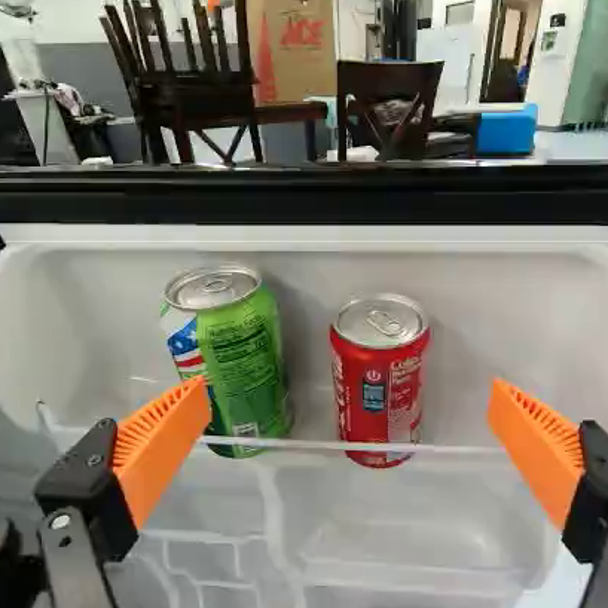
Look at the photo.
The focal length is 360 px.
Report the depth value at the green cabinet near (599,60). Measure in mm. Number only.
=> 5378
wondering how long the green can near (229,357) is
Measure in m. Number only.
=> 0.103
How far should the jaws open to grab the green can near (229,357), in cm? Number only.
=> 5.8
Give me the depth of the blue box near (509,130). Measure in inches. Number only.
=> 131.9
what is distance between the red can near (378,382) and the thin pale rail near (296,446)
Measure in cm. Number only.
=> 7.1
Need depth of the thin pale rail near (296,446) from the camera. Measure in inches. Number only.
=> 8.5
